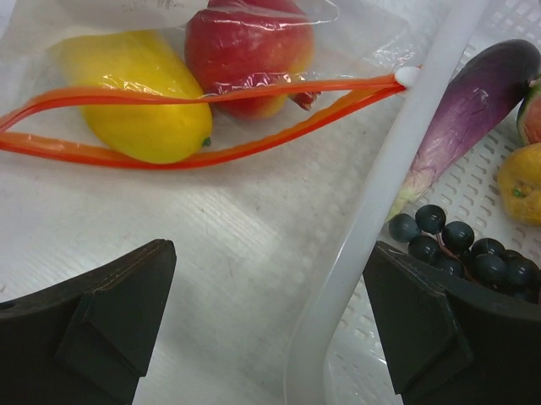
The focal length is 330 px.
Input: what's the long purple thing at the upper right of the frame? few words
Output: an eggplant
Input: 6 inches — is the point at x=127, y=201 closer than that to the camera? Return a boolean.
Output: False
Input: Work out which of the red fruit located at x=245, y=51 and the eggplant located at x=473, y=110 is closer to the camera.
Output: red fruit
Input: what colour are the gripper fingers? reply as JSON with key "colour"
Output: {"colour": "black"}
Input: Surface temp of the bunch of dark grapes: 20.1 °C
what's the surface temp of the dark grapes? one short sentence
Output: The dark grapes' surface temp is 20.1 °C.
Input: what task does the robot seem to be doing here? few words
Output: bagging or unbagging produce
